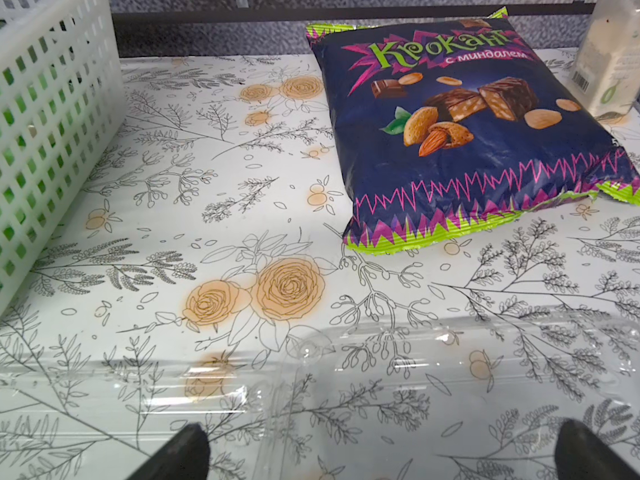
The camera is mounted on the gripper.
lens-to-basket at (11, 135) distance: 18.1 centimetres
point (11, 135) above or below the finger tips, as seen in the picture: Above
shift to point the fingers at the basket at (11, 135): Left by 17.9 centimetres; up by 4.5 centimetres
